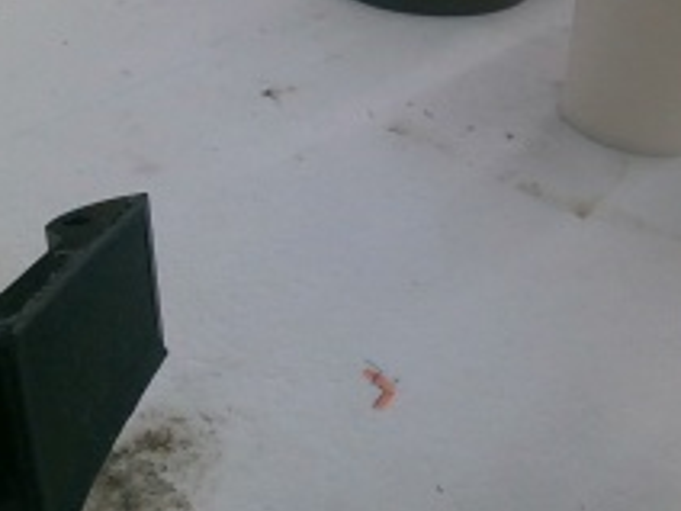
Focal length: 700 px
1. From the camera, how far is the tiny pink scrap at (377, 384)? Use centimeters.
16 centimeters
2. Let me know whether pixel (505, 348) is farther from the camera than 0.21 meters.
no
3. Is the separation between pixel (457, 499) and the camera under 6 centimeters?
no
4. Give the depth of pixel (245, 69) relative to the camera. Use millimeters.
275 millimeters
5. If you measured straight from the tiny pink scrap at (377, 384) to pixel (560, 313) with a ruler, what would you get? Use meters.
0.05 meters
